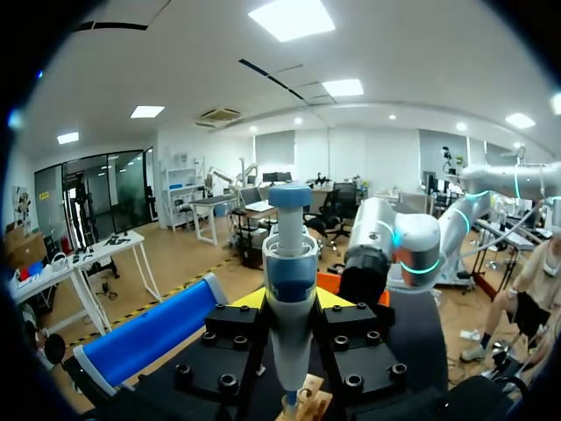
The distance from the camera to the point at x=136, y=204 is 4188 mm.
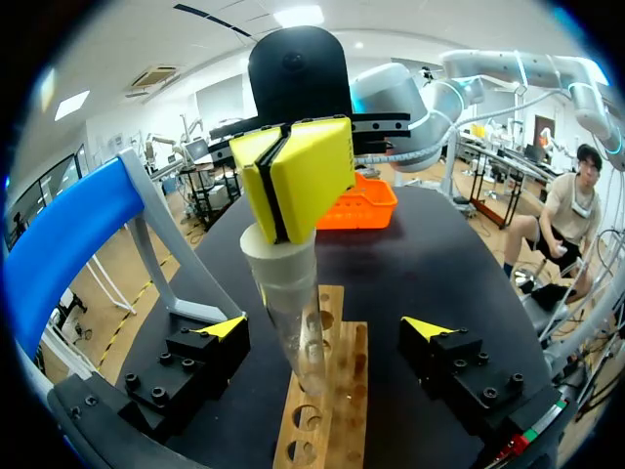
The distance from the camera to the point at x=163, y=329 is 254 mm.
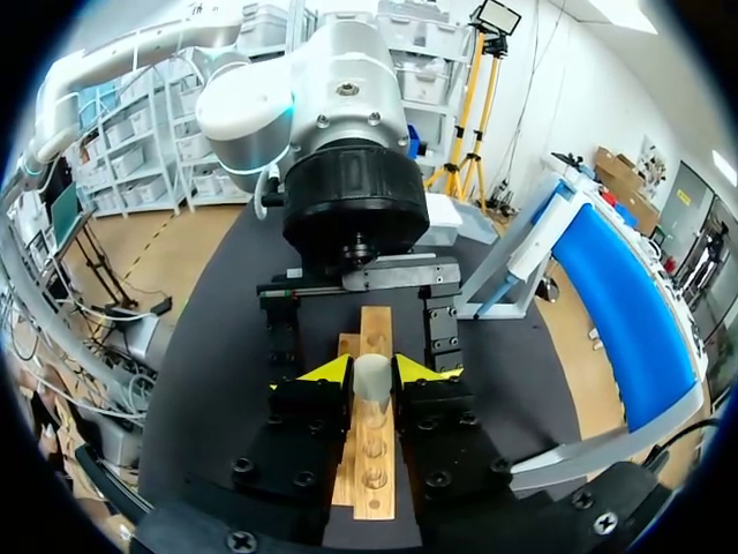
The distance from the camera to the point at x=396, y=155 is 92 mm.
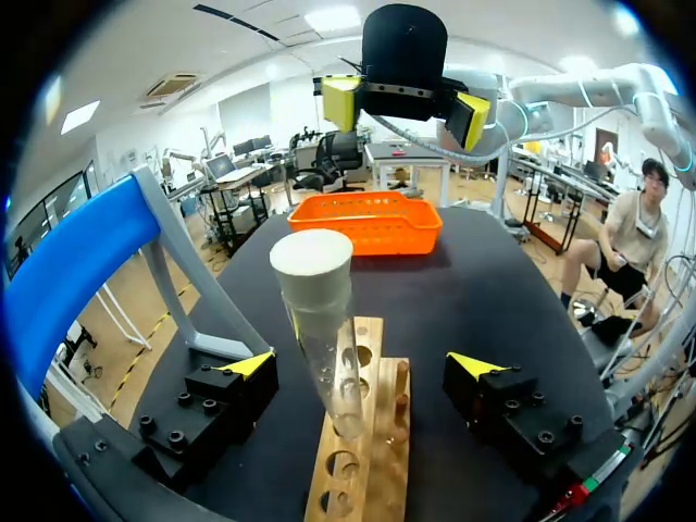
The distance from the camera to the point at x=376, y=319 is 210 mm.
